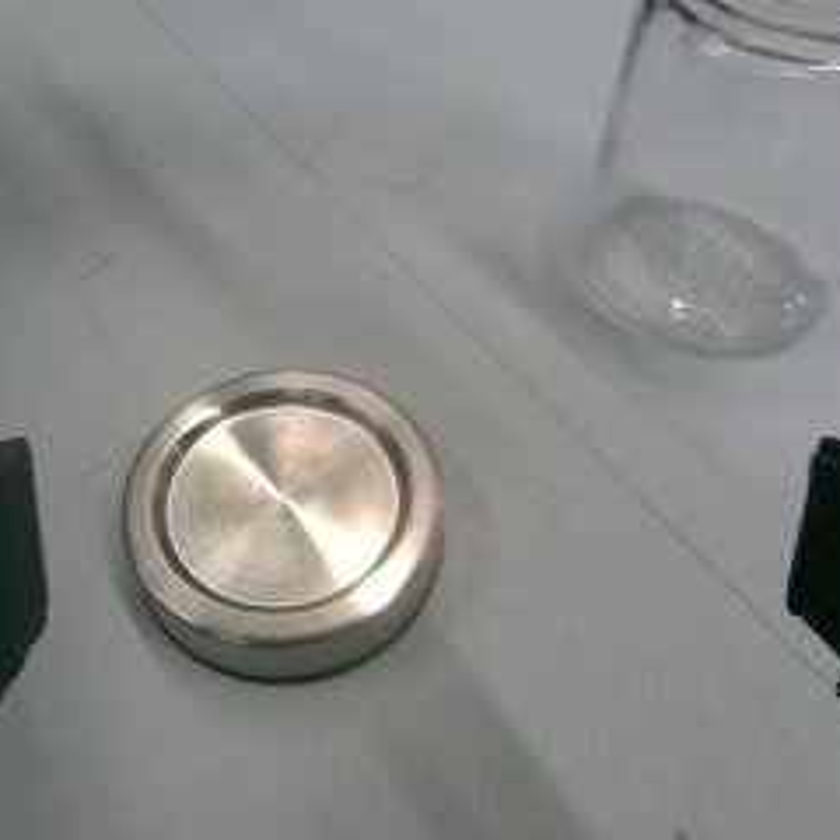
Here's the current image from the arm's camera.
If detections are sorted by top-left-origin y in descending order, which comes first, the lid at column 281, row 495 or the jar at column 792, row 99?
the lid
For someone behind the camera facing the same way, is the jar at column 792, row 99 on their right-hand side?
yes
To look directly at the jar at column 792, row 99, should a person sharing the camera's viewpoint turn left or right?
right
